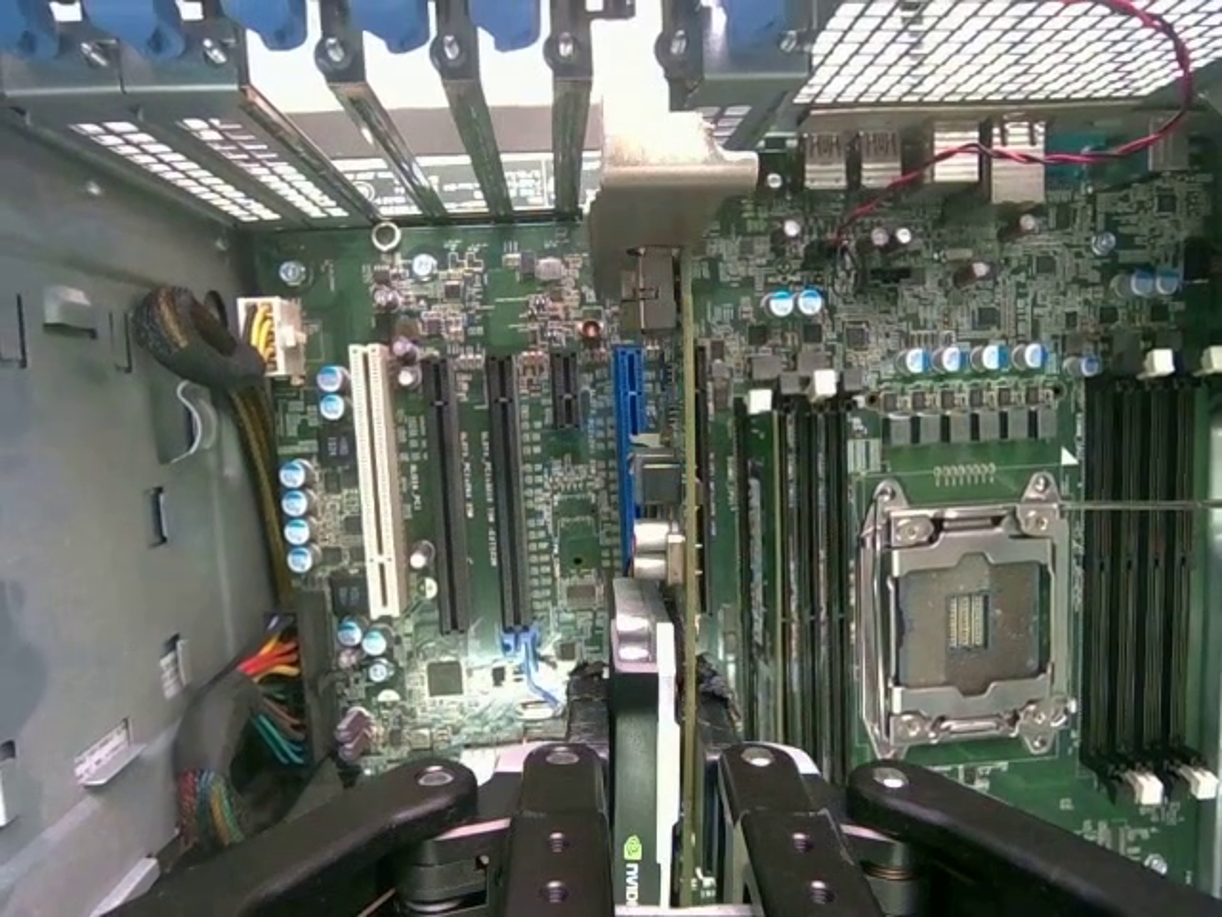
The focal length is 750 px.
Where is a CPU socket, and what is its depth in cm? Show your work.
Location: (961, 583)
Edges: (960, 507), (967, 738)
Size in pixels = √((967 − 960)² + (738 − 507)²) = 231 px
Physical size ≈ 8.3 cm
Depth = focal length × physical size / size in pixels = 750 × 8.3 / 231 = 26.9 cm
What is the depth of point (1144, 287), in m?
0.25
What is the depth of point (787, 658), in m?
0.26
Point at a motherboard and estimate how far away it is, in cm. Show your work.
Location: (913, 402)
Edges: (291, 537), (1199, 525)
Size in pixels = √((1199 − 291)² + (537 − 525)²) = 908 px
Physical size ≈ 31.6 cm
Depth = focal length × physical size / size in pixels = 750 × 31.6 / 908 = 26.1 cm
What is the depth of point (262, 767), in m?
0.22
